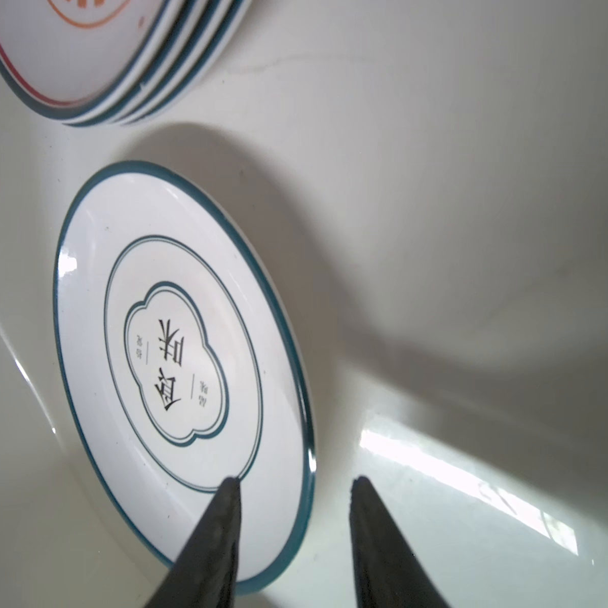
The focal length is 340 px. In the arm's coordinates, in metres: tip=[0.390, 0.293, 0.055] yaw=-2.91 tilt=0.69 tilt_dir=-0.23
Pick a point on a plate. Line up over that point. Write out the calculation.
Plate: pixel (183, 372)
Where the gripper would land: (315, 468)
Gap right in the picture ≈ -0.076 m
Gap up in the picture ≈ 0.009 m
Picture right, in the arm's axes = (cos(yaw), sin(yaw)) = (cos(-2.91), sin(-2.91)) = (-0.973, -0.230)
Picture up, in the arm's axes = (-sin(yaw), cos(yaw)) = (0.230, -0.973)
Move = gap right × picture right + gap up × picture up = -0.076 × (-0.973, -0.230) + 0.009 × (0.230, -0.973) = (0.076, 0.009) m
Target = tip + move = (0.390, 0.293) + (0.076, 0.009) = (0.466, 0.302) m
Length of the move = √(0.076² + 0.009²) = 0.077 m
Already lined up (within 0.02 m)? 0.077 ≥ 0.02, so no
